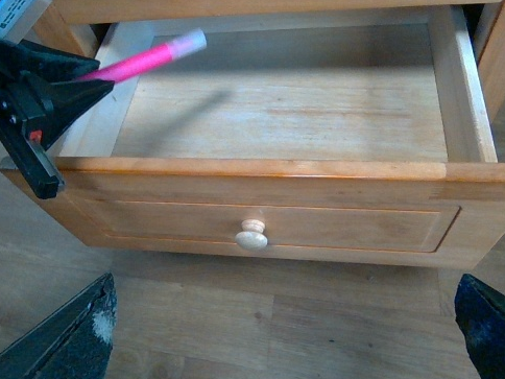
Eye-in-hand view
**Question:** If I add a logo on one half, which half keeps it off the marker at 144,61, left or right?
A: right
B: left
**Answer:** A

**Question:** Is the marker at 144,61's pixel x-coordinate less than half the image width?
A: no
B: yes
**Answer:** B

